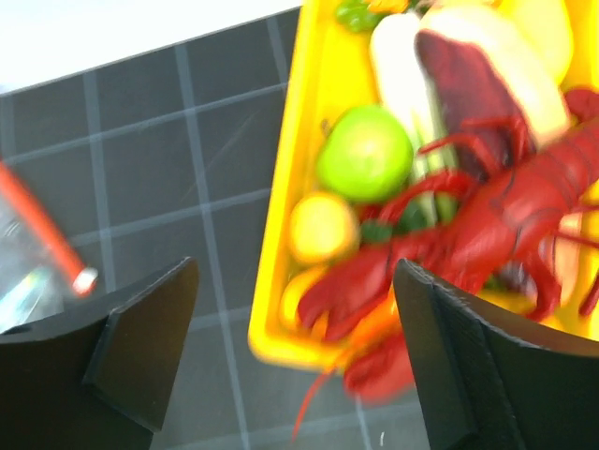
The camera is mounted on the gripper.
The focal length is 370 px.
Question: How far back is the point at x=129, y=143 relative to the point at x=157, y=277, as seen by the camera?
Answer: 27.0 centimeters

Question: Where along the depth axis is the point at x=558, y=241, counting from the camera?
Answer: 25.6 centimeters

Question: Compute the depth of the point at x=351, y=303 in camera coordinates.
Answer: 25.1 centimeters

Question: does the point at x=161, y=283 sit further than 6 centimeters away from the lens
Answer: yes

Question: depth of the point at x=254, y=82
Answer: 38.1 centimeters

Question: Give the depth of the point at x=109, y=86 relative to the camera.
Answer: 40.1 centimeters

